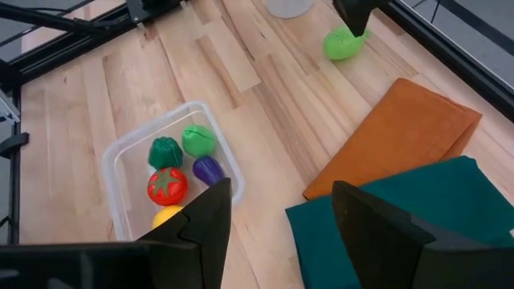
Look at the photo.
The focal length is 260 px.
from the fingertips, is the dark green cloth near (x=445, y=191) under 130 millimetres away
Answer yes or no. No
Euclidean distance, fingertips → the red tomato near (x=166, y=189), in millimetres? Approximately 274 millimetres
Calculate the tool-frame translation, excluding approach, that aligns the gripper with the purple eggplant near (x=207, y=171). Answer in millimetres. 76 millimetres left / 102 millimetres down
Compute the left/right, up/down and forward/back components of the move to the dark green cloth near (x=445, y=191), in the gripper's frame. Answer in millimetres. 213 millimetres right / 100 millimetres down / 171 millimetres forward
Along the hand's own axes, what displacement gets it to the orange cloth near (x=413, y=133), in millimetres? 202 millimetres right / 50 millimetres down / 239 millimetres forward
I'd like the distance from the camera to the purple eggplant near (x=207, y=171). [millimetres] Approximately 361 millimetres
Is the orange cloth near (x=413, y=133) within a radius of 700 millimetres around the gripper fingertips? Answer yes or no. Yes
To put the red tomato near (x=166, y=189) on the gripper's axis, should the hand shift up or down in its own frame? Down
